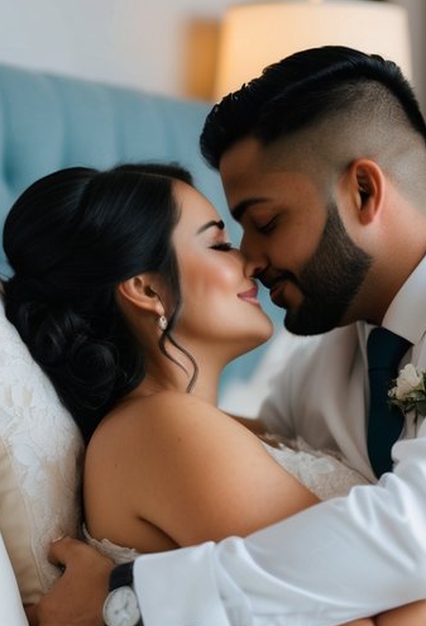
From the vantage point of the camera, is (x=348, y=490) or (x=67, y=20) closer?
(x=348, y=490)

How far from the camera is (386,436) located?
2.03m

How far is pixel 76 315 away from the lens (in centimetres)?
186

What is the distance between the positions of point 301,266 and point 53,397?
52 cm

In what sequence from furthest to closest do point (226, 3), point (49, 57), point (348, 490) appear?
point (226, 3) > point (49, 57) > point (348, 490)

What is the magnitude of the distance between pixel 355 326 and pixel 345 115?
0.37 m

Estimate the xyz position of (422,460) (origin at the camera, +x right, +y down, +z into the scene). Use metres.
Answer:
(0.25, 0.18, 1.60)

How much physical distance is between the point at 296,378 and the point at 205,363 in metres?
0.44

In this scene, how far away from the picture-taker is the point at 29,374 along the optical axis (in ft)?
5.77

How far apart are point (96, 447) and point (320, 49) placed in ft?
2.63

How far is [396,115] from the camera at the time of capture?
222 centimetres

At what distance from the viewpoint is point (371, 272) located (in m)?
2.15

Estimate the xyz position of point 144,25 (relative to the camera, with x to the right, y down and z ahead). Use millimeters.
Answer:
(-155, -659, 3207)

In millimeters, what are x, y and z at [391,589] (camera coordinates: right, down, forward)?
(208, 323, 1551)

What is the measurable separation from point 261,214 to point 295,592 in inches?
30.5

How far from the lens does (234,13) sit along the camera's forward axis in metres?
3.26

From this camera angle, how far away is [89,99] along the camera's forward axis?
8.73ft

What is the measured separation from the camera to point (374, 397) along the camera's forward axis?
212 centimetres

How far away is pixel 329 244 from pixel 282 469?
513 millimetres

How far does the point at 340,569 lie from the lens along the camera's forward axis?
153 centimetres

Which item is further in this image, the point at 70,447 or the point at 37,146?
the point at 37,146

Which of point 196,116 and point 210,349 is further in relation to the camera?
point 196,116

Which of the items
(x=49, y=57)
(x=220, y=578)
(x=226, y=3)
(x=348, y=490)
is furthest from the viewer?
(x=226, y=3)
